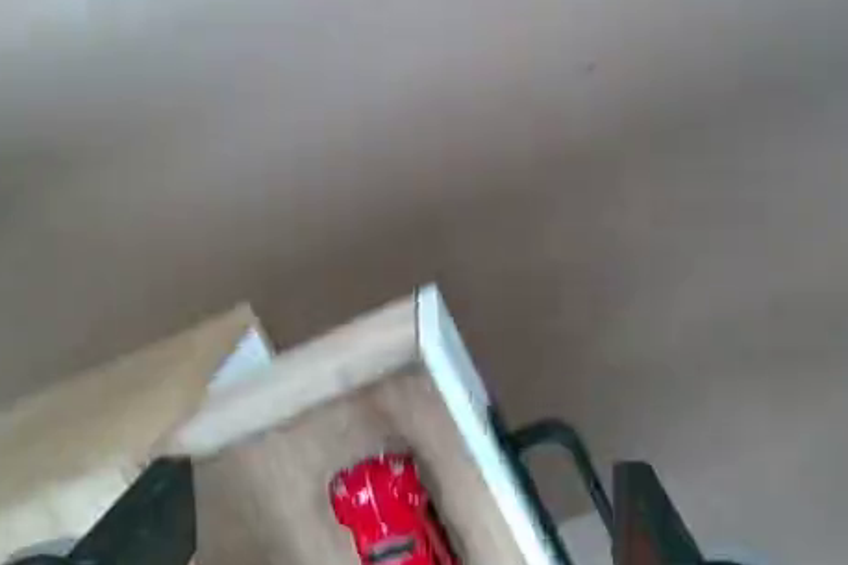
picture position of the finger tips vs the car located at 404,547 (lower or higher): Higher.
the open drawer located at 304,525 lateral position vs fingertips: Left by 7.1 centimeters.
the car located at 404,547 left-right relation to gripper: Left.
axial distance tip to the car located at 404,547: 18.7 centimeters.
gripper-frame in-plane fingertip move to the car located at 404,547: Left by 1.6 centimeters; down by 12.9 centimeters.
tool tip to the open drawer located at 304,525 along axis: 21.1 centimeters.
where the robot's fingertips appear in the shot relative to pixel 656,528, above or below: Above.
